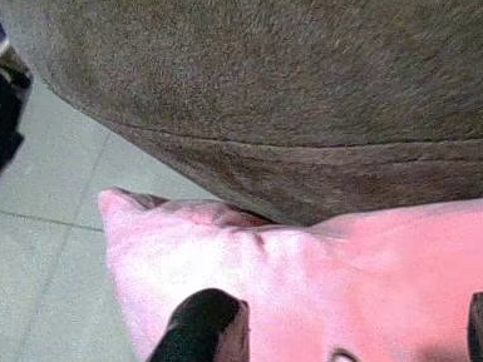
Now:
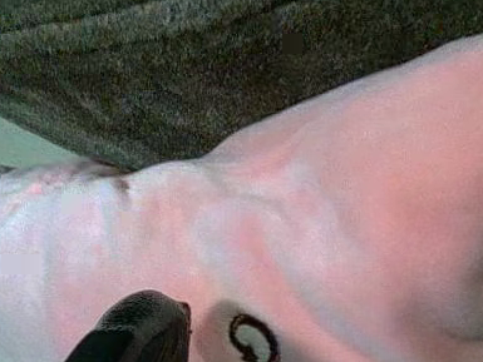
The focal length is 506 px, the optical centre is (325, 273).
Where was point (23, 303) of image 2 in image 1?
hidden
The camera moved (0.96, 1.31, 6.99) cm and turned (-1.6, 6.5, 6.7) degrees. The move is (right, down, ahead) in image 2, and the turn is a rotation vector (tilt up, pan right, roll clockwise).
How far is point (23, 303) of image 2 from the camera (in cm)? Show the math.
Match in image 1: hidden, so can't triangulate
Depth by eye ~ 16.0 cm
